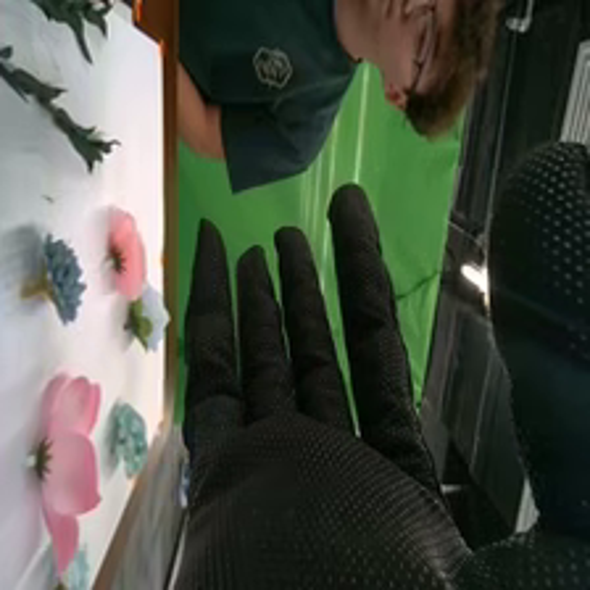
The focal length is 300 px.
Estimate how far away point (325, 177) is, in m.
1.298
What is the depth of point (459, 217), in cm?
219.3
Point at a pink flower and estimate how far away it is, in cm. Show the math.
Location: (67, 470)
Edges: (38, 474), (96, 474)
Size in the image = 96 - 38 = 58 px
True size ≈ 3.9 cm
Distance = focal length * true size / size in the image = 300 * 3.9 / 58 = 20.2 cm
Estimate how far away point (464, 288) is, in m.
2.098
